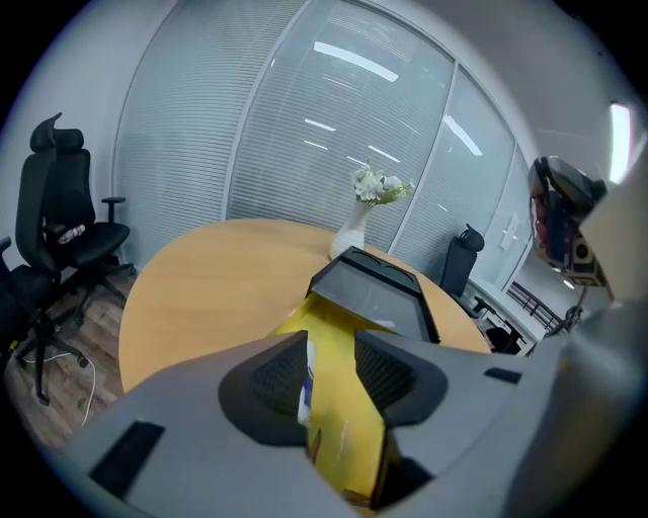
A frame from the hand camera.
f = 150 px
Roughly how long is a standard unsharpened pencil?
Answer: A standard unsharpened pencil is about 19 centimetres long.
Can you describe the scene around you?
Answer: I'm in an office-like room with a rounded wooden table, and a vase of white flowers stands on it. My gripper is close to a yellow and black object at the table's edge. Black office chairs stand around the room, and behind the table are glass panels with blinds.
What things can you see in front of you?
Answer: Table, flowers in a vase, office chairs, blinds, yellow and black object
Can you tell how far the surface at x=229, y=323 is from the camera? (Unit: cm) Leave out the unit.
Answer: 17.9
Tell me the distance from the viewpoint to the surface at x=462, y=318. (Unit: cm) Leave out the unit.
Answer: 40.6
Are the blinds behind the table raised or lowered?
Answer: Lowered
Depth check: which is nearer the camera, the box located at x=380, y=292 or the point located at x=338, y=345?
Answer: point located at x=338, y=345
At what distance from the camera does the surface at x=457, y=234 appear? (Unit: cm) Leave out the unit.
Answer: 108.9
